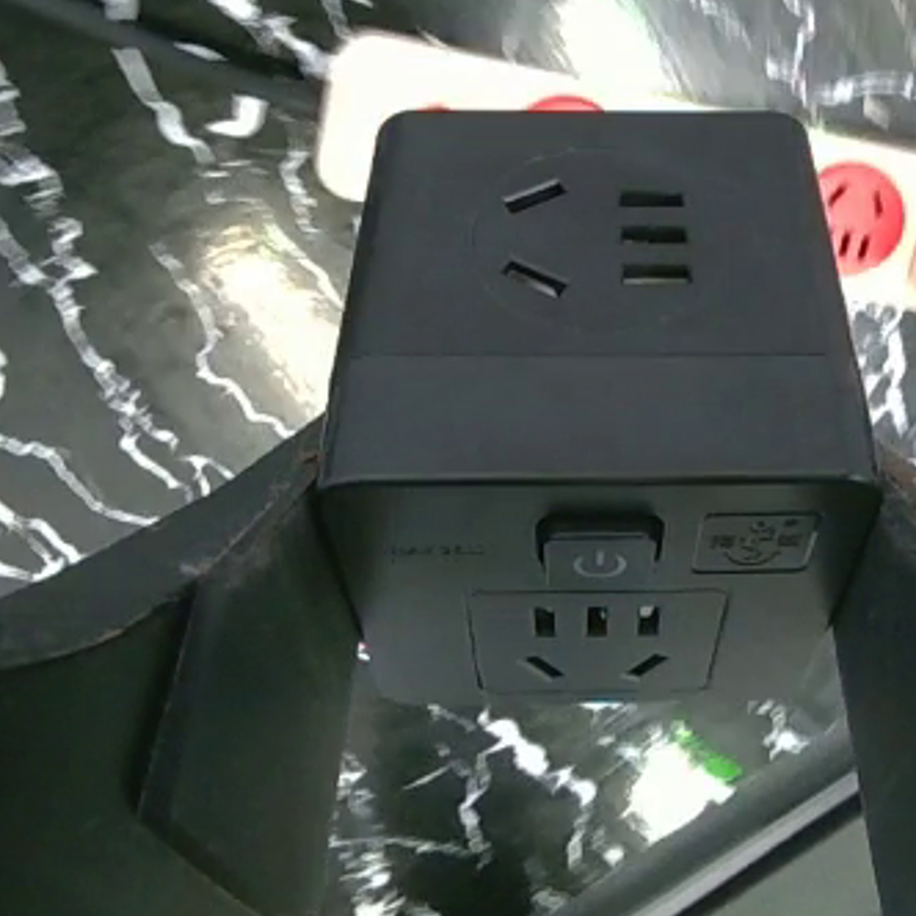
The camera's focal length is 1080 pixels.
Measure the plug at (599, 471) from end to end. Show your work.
Actual size ≈ 7.6 cm
Edges: (593, 113), (603, 695)
Size in pixels = √((603 − 593)² + (695 − 113)²) = 582 px
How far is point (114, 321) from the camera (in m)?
0.323
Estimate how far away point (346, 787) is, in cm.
38.0
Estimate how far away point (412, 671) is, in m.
0.137
